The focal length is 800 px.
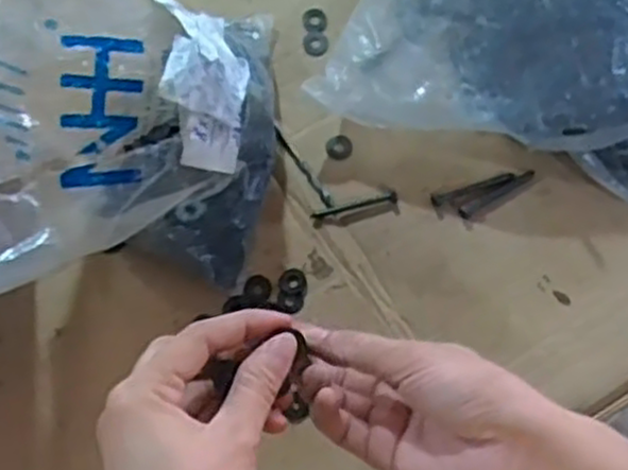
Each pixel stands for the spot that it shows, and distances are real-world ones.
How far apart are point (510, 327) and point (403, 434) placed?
181 millimetres

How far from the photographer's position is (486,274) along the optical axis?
561 mm

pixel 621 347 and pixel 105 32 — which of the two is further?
pixel 621 347

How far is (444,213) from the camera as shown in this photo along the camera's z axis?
1.888ft

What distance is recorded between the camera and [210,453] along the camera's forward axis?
336 mm

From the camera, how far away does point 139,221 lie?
1.674 ft

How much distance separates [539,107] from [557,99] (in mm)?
14

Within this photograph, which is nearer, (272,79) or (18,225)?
(18,225)

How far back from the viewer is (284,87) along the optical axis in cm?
61.1

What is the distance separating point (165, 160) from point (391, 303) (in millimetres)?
185

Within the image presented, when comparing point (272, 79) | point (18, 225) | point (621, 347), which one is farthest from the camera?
point (272, 79)

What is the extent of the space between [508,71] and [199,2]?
0.821 ft

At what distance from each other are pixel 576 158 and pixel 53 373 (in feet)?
1.29

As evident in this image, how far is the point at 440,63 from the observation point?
22.10 inches

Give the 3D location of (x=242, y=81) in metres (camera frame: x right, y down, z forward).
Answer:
(-0.046, -0.099, 0.516)

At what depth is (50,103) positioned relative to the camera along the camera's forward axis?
47.0cm

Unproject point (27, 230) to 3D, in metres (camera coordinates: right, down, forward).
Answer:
(-0.165, -0.002, 0.466)

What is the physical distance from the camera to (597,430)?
354mm

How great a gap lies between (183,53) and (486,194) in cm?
23.7

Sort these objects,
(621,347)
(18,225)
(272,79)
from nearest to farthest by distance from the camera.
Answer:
(18,225) < (621,347) < (272,79)

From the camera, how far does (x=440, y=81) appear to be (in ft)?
1.85

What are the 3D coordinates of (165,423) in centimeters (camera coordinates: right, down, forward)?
(-6.2, 7.9, 34.0)
